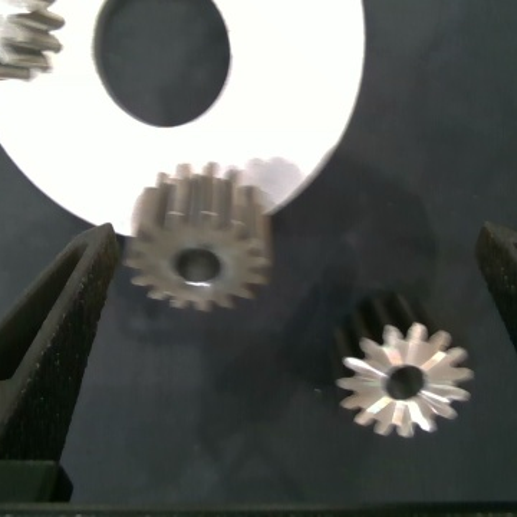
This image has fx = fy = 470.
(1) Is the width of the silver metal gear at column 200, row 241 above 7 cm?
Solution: No
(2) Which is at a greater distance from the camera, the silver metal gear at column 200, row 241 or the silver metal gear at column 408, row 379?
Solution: silver metal gear at column 408, row 379
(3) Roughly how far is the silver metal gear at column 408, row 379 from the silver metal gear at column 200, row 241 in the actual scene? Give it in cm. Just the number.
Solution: 10.0
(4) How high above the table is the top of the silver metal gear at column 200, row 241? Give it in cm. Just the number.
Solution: 5.0
